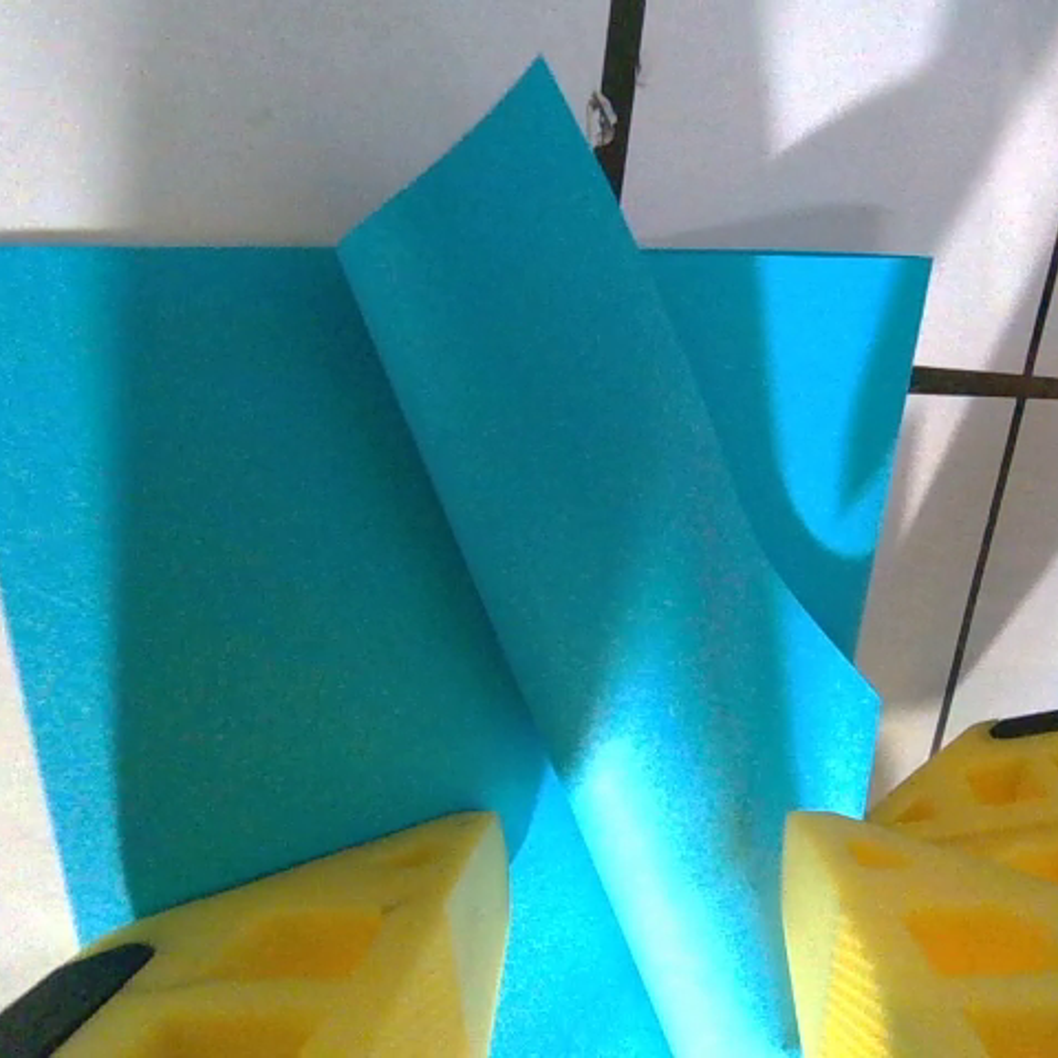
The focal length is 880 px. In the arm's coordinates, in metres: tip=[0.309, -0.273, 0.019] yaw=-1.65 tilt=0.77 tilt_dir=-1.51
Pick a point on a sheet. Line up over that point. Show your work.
Sheet: pixel (212, 554)
Going straight down, the gripper lands at: (637, 851)
Gap right in the picture ≈ -0.033 m
Gap up in the picture ≈ 0.040 m
Picture right, in the arm's axes = (cos(yaw), sin(yaw)) = (cos(-1.65), sin(-1.65)) = (-0.079, -0.997)
Picture up, in the arm's axes = (-sin(yaw), cos(yaw)) = (0.997, -0.079)
Move = gap right * picture right + gap up * picture up = -0.033 * (-0.079, -0.997) + 0.040 * (0.997, -0.079) = (0.042, 0.030) m
New position = tip + move = (0.309, -0.273) + (0.042, 0.030) = (0.351, -0.243) m
Distance to move = sqrt(0.042^2 + 0.030^2) = 0.052 m
Lined up to begin with (within 0.02 m)? 0.052 >= 0.02, so no
